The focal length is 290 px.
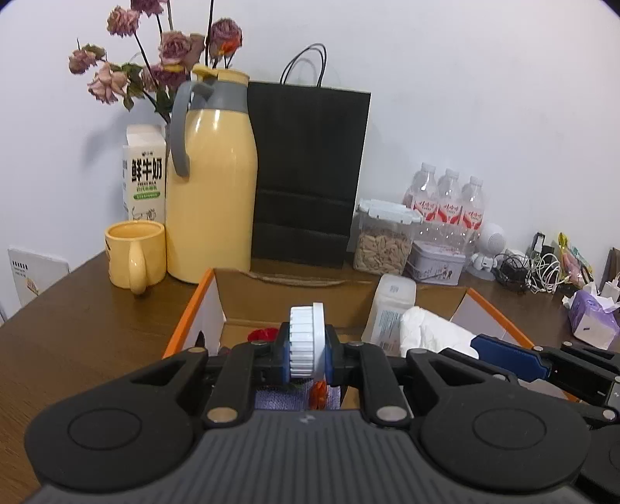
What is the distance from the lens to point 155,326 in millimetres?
296

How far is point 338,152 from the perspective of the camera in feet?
1.556

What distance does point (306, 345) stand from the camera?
119 millimetres

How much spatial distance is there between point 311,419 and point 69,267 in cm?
97.7

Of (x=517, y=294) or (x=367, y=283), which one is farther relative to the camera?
(x=517, y=294)

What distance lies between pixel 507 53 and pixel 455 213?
18.59 inches

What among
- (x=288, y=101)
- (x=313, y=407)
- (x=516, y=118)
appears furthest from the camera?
(x=516, y=118)

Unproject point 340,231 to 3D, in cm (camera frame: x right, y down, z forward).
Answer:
(5.9, -5.0, 52.0)

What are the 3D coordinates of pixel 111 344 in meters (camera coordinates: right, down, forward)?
(-0.212, 0.091, 0.250)

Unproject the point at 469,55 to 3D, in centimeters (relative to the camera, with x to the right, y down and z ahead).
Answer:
(38.0, -47.8, 47.4)

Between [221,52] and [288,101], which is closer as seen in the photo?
[221,52]

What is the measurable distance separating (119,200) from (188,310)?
0.582 meters

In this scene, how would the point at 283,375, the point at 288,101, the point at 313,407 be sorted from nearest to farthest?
the point at 283,375 → the point at 313,407 → the point at 288,101

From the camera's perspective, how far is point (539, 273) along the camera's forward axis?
0.580 m

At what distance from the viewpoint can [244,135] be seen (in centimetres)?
37.5

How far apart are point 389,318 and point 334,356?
0.606 feet

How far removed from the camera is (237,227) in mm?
411

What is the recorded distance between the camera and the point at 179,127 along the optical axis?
0.297 m

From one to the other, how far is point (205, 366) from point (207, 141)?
0.332 m

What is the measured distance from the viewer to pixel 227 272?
11.90 inches

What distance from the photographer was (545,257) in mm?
581

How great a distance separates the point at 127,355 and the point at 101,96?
1.310 ft

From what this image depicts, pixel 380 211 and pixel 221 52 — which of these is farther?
pixel 380 211
